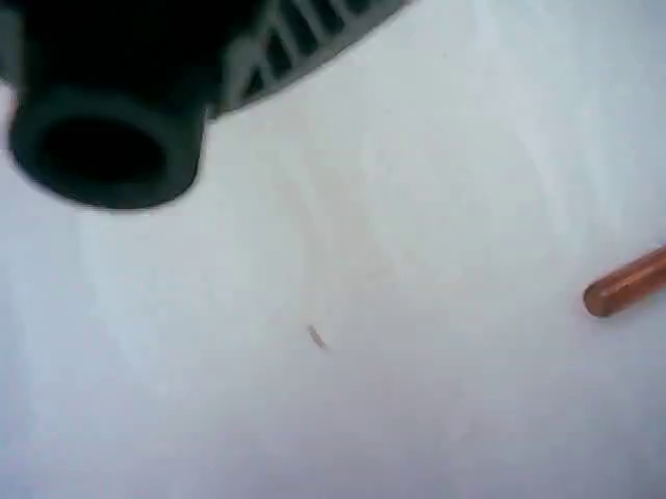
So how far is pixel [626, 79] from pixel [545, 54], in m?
0.036 m.
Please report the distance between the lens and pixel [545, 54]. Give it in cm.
20.3 cm.
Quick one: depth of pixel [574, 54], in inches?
7.9 in.
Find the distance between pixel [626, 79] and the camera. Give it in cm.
20.1 cm.
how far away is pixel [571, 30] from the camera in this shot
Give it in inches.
7.8 in.
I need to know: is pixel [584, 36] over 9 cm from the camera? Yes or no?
Yes.
